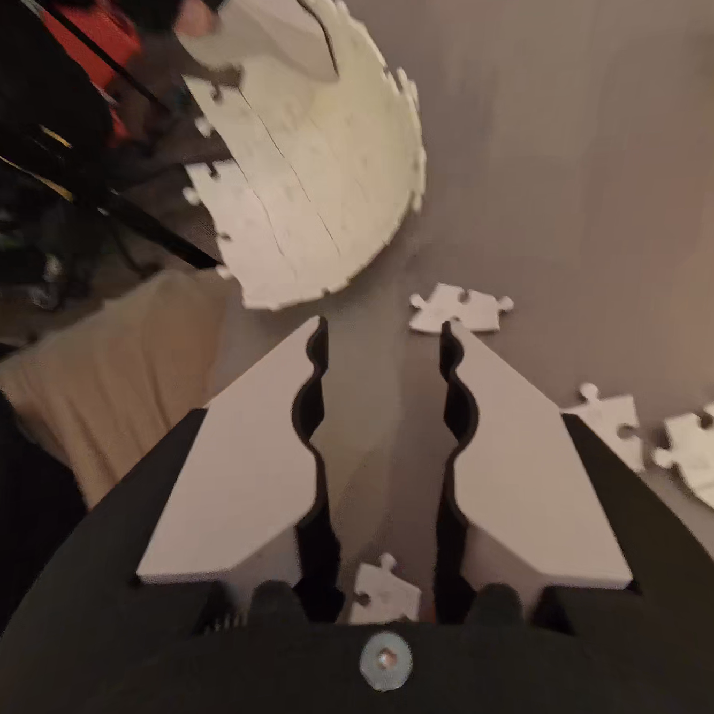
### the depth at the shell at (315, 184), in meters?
0.230 meters

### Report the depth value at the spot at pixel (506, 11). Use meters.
0.240 meters

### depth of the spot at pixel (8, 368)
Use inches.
14.1 inches

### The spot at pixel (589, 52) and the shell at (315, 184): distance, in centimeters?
14.8 centimeters

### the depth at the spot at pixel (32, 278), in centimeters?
161.0 centimeters

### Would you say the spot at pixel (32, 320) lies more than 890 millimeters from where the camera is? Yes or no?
yes

